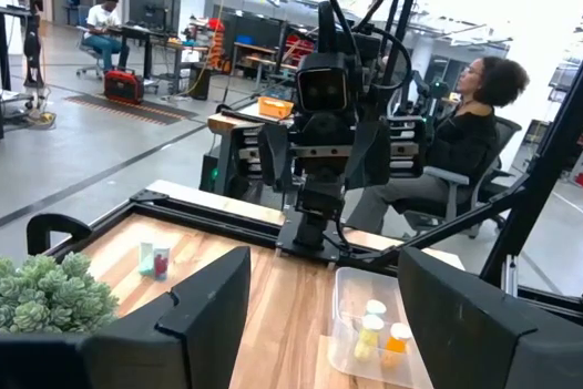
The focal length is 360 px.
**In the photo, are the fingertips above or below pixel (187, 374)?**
Above

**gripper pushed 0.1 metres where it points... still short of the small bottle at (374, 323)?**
Yes

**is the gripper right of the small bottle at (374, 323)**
No

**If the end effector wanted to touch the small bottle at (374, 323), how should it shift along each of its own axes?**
0.087 metres right, 0.251 metres down, 0.289 metres forward

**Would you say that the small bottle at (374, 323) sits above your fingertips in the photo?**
No

